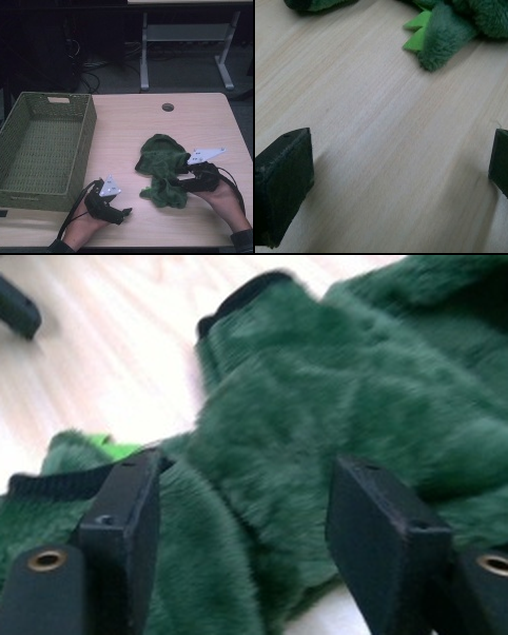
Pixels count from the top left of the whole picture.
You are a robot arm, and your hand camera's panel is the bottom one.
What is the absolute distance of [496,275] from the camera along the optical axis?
19.2 centimetres

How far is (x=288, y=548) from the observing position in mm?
127

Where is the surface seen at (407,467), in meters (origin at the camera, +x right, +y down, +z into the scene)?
(0.041, 0.006, 0.124)

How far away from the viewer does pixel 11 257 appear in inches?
10.74

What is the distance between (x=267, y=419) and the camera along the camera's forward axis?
0.141m

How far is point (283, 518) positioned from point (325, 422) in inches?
1.33

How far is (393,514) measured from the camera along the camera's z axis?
0.242ft

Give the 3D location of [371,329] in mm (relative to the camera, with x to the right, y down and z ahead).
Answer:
(45, -45, 175)

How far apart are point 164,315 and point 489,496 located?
0.182 meters

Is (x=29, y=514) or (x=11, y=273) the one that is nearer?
(x=29, y=514)

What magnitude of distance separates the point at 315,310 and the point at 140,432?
9.0 centimetres

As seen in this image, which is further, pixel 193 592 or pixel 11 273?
pixel 11 273

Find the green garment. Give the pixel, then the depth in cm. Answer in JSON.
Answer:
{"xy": [379, 403], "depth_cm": 13.9}

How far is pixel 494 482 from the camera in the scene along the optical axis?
0.128 m

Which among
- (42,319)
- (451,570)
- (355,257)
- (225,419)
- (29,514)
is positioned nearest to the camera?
(451,570)

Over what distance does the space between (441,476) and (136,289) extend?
0.653 ft

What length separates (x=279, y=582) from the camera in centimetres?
12.9

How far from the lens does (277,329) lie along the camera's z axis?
0.177 m
